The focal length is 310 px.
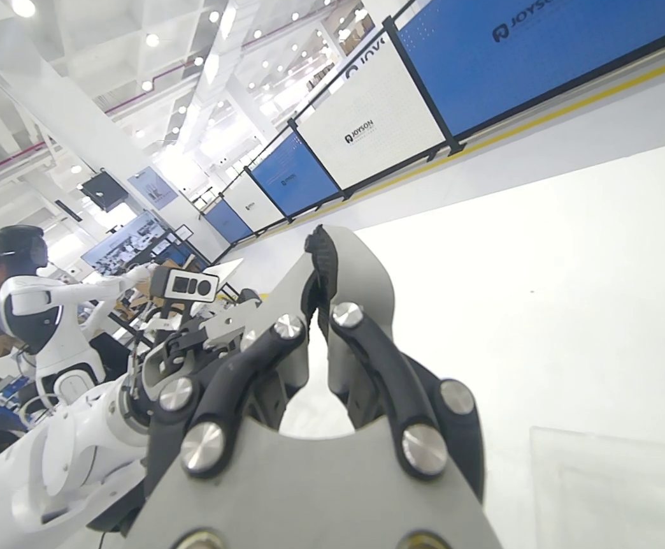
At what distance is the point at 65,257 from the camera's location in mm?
5408

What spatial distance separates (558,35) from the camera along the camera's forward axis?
153.6cm

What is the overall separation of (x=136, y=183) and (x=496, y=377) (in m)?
5.66

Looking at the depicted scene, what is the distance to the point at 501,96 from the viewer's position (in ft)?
6.15

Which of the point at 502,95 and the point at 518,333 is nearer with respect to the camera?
the point at 518,333

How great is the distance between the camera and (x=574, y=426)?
21.9cm

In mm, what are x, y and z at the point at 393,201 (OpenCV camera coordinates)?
(507, -596, 2266)

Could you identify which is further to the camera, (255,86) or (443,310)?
(255,86)

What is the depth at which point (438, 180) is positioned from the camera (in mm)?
2035

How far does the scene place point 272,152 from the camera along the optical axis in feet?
10.60

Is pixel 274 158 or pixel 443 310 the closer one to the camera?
pixel 443 310

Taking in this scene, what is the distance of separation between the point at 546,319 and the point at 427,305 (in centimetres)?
13.5

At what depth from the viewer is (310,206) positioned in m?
3.57

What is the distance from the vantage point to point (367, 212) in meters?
2.45

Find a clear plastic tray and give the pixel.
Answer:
(614, 490)

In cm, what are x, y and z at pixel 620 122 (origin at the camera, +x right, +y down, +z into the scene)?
(135.6, -72.1, 132.6)

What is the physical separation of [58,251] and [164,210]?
2.71 m

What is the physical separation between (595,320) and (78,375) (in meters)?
1.88
